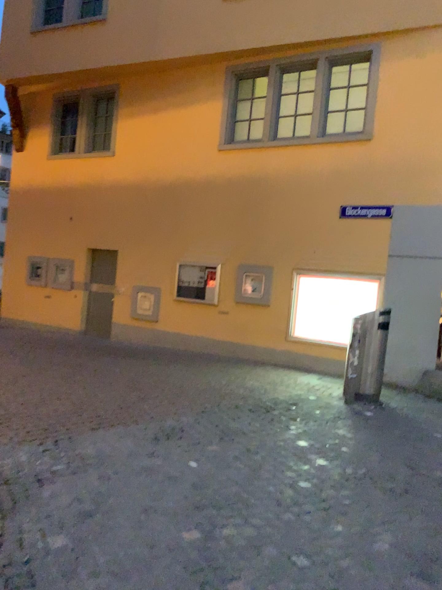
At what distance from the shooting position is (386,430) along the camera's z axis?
16.3 feet

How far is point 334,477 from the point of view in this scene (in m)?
3.59

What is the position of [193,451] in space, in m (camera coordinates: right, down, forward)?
(-0.21, 1.29, 3.87)

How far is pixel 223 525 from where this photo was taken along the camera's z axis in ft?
8.87

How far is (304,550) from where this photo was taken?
253cm

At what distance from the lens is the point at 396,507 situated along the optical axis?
3.18 m

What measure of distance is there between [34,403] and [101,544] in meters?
2.64

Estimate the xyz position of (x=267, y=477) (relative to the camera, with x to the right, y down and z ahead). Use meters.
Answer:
(0.33, 1.33, 3.47)

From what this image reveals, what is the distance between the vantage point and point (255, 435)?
4.41 meters

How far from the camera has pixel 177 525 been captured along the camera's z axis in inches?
105

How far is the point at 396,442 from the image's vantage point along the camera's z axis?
4613 millimetres

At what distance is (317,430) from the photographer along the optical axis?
15.5 feet

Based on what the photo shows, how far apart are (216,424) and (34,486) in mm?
1972

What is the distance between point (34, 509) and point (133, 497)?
56cm

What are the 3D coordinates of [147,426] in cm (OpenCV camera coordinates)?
(-65, 124, 440)
